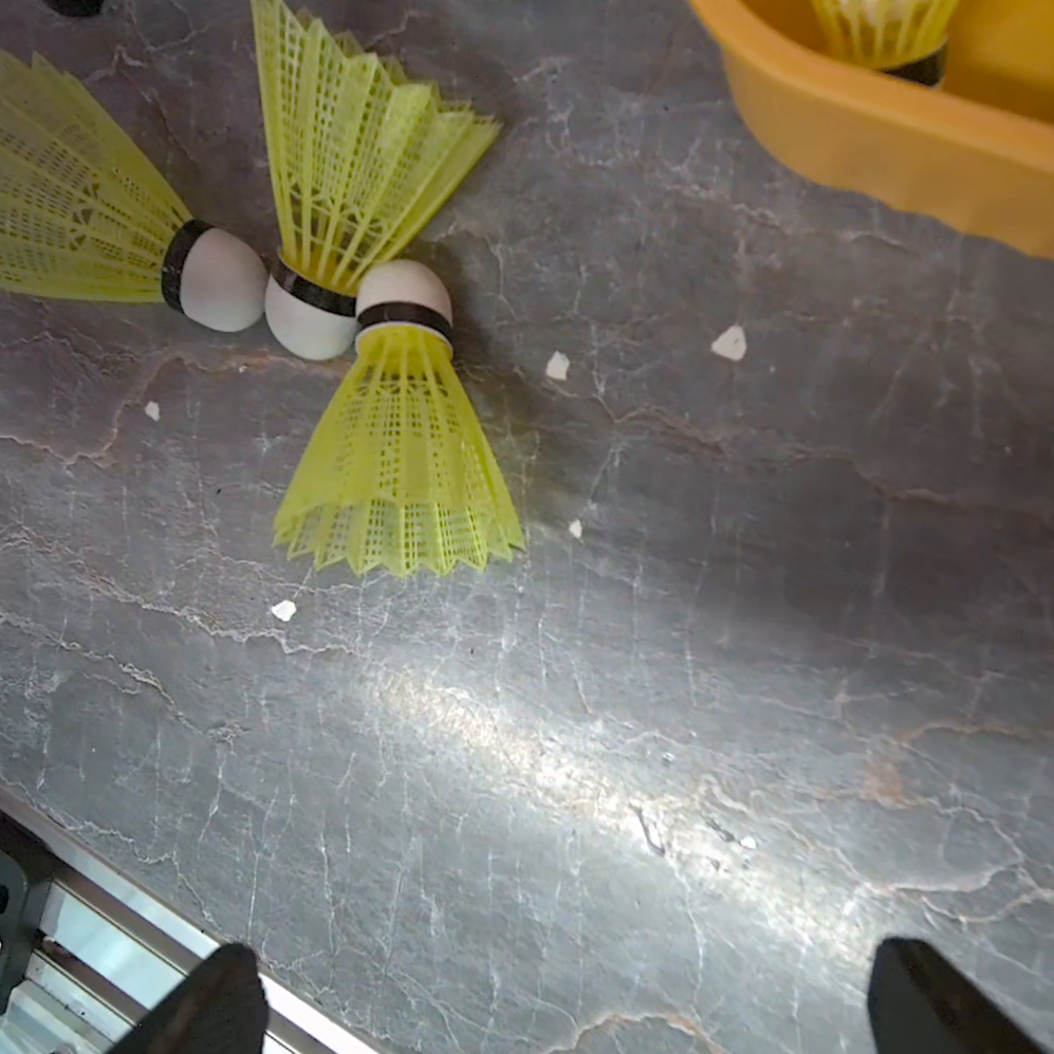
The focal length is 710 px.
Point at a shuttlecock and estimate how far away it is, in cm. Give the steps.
Pixel: (59, 210)
Edge pixels: (18, 291), (146, 158)
Apparent span = √((146 − 18)² + (291 − 158)²) = 185 px
Real span ≈ 5.2 cm
Distance from the camera = focal length × real span / apparent span = 710 × 5.2 / 185 = 20.0 cm
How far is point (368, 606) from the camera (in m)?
0.227
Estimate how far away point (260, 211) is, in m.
0.228
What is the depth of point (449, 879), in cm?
22.6
